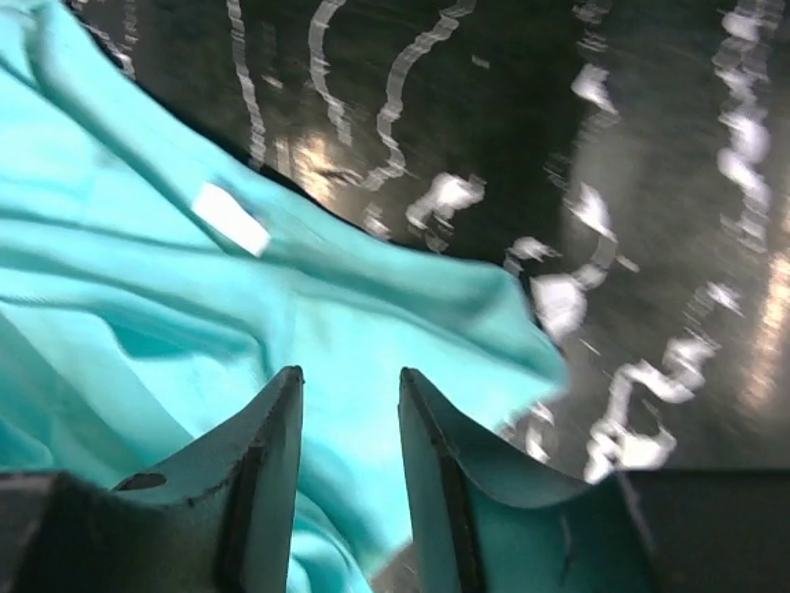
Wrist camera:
Query: Advance the TCP 8 centimetres along its approach direction: would it remain short of the teal cloth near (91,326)? Reply YES or NO.
Result: NO
Query: By how much, and which way, is the teal cloth off to the side of the gripper (centimetres)?
Result: 9.5 centimetres to the left.
